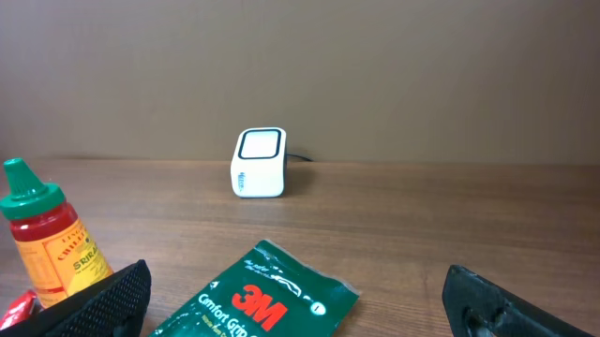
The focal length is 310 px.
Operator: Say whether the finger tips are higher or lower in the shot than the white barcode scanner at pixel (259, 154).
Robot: lower
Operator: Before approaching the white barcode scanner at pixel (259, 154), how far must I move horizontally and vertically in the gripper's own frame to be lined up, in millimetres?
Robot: 68 millimetres left / 127 millimetres down
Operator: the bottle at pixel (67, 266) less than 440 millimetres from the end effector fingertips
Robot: yes
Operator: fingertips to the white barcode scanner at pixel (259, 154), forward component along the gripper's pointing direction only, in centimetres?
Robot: 41.3 centimetres
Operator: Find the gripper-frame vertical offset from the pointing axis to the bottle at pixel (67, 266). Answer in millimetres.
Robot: 113 millimetres down
